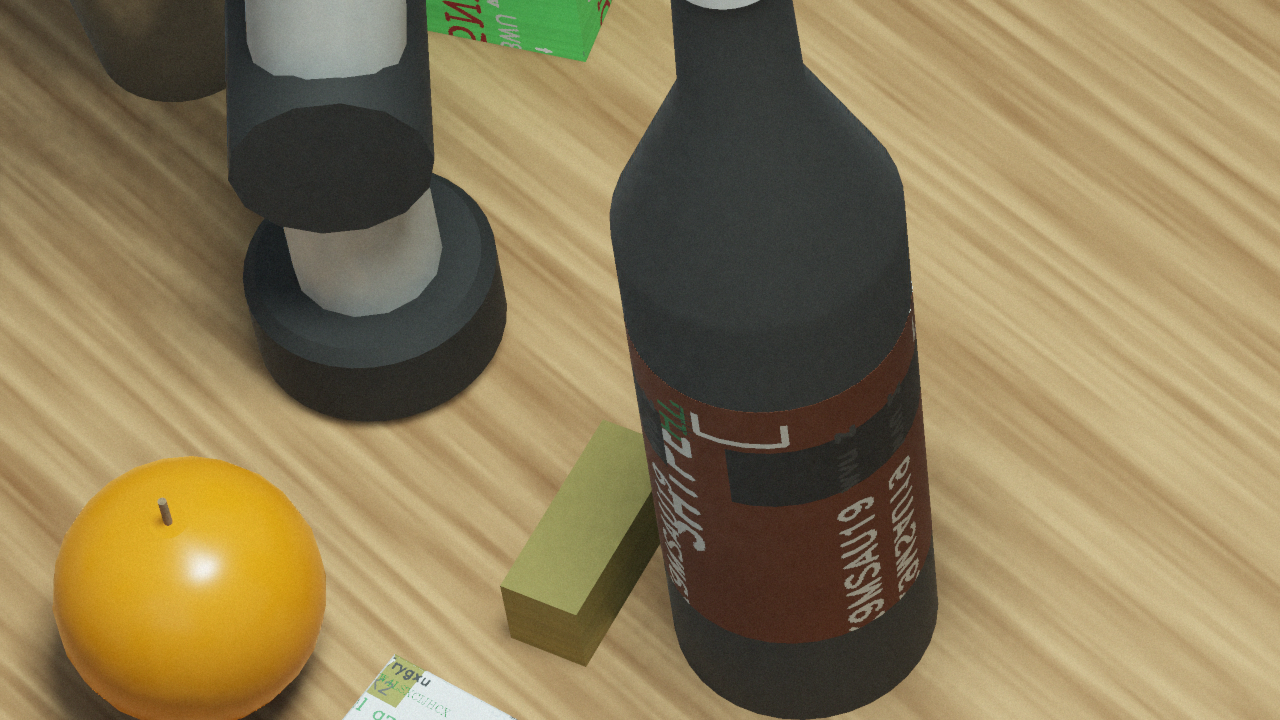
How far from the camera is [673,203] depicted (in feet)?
4.052

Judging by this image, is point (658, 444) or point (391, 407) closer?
point (658, 444)

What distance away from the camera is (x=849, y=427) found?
1.288 m

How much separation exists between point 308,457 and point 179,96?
0.478 ft

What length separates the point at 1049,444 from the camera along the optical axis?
1.441 meters

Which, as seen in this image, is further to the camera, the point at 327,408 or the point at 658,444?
the point at 327,408

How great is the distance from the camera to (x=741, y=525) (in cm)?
131.8

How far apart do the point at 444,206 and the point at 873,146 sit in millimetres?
243

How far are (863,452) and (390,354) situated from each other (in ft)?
0.639

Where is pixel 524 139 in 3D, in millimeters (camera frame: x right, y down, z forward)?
(-36, -68, 1526)

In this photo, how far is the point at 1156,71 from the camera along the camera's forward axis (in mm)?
1519

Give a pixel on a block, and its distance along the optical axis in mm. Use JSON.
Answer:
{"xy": [585, 550], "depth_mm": 1401}

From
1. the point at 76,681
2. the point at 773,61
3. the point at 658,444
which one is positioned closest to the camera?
the point at 773,61

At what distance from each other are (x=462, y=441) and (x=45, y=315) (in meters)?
0.140

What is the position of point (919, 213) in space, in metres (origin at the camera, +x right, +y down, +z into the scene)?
(0.085, -0.044, 1.495)

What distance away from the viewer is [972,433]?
1446 mm

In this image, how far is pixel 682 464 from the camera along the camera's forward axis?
4.293 ft

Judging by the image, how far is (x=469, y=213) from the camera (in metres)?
1.467
